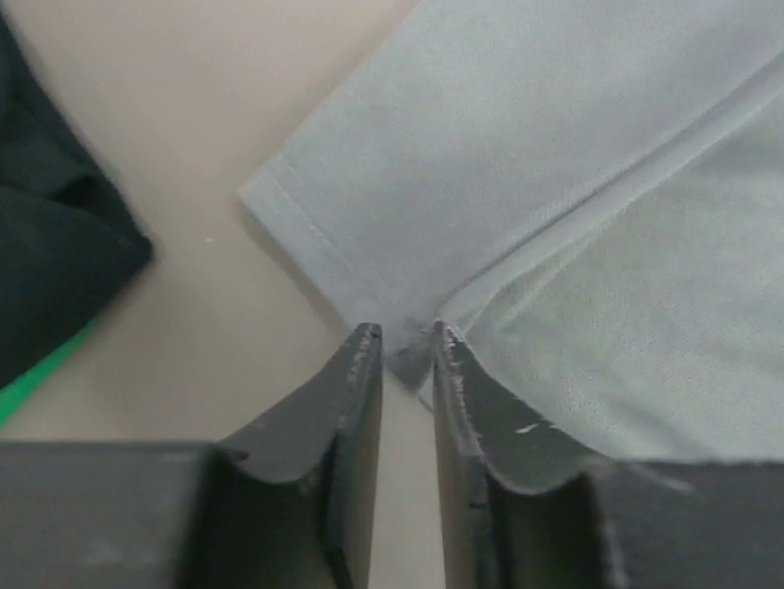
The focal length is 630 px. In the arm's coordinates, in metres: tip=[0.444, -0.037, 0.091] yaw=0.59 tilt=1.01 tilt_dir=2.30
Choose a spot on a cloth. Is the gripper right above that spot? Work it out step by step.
Cloth: pixel (34, 243)
Where the gripper would land: (450, 339)
Offset right in the picture: about -0.112 m
Offset up in the picture: about 0.028 m
Picture right, in the arm's axes = (cos(yaw), sin(yaw)) = (cos(0.59), sin(0.59)) = (0.831, 0.556)
Picture up, in the arm's axes = (-sin(yaw), cos(yaw)) = (-0.556, 0.831)
Move = offset right * picture right + offset up * picture up = -0.112 * (0.831, 0.556) + 0.028 * (-0.556, 0.831) = (-0.109, -0.039) m
Goal = tip + move = (0.444, -0.037) + (-0.109, -0.039) = (0.335, -0.076) m
Length of the move = sqrt((-0.109)^2 + (-0.039)^2) = 0.116 m
Lined up (within 0.02 m)? 0.116 >= 0.02, so no
